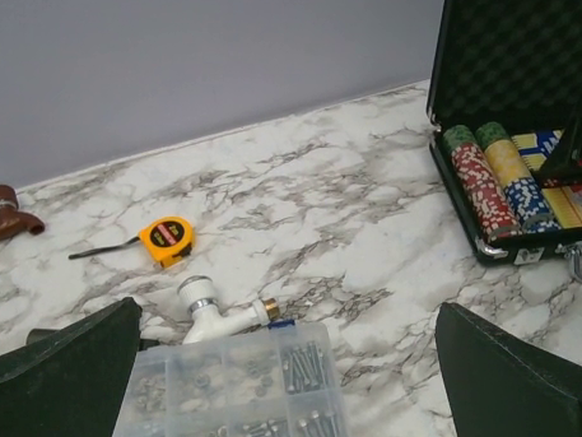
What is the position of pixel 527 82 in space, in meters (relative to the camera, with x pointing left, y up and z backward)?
(-0.301, 0.173, -0.633)

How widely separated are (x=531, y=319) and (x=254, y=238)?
318mm

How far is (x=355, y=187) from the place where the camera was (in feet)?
2.098

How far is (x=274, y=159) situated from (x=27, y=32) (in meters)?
0.314

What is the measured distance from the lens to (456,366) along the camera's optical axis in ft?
0.419

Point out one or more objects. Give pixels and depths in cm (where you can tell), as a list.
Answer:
- clear parts box (228, 418)
- yellow tape measure (166, 237): 57.8 cm
- white pipe fitting (214, 310): 50.6 cm

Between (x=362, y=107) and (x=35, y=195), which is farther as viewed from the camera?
(x=362, y=107)

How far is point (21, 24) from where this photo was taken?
0.544 meters

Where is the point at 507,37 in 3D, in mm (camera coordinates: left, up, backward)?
(-253, 211, -586)

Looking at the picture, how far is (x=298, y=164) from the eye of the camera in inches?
26.56

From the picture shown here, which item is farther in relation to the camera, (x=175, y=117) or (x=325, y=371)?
(x=175, y=117)

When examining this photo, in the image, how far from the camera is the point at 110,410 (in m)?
0.128

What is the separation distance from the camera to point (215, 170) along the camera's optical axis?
2.223 feet

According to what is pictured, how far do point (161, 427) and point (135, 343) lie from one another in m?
0.324

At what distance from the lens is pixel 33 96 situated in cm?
60.2

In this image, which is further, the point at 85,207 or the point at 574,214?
the point at 85,207

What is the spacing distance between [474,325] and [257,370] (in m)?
0.365

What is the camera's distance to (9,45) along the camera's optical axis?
0.554 m
